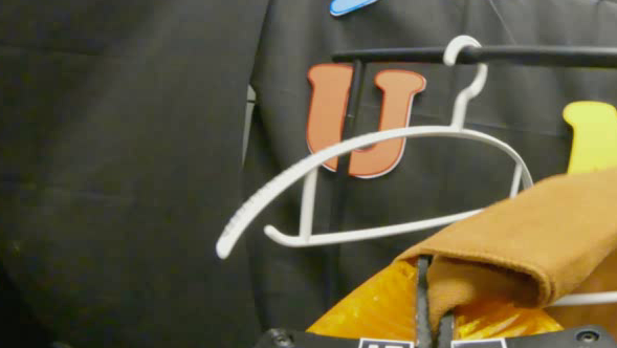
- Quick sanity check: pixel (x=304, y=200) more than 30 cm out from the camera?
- no
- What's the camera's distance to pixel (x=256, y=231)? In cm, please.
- 95 cm
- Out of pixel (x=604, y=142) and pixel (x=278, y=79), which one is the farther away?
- pixel (x=278, y=79)
